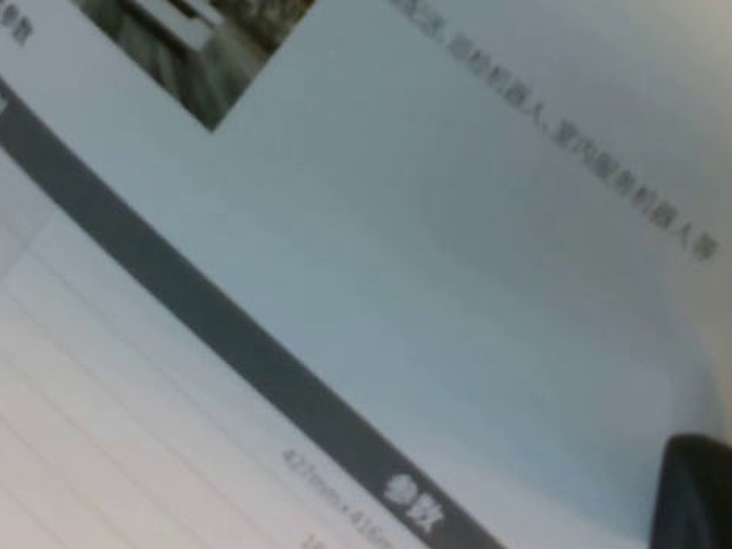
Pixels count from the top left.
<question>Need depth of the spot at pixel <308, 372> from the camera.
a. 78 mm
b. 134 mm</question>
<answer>b. 134 mm</answer>
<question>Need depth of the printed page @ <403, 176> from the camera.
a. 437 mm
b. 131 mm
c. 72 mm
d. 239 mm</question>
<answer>b. 131 mm</answer>
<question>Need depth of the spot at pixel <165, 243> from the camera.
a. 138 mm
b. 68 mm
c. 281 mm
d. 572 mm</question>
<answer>a. 138 mm</answer>
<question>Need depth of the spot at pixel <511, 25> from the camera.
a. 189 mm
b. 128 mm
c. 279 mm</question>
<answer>b. 128 mm</answer>
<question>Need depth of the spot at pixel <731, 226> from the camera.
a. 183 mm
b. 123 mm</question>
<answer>b. 123 mm</answer>
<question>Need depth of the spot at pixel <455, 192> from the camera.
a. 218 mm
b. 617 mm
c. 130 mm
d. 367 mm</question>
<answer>c. 130 mm</answer>
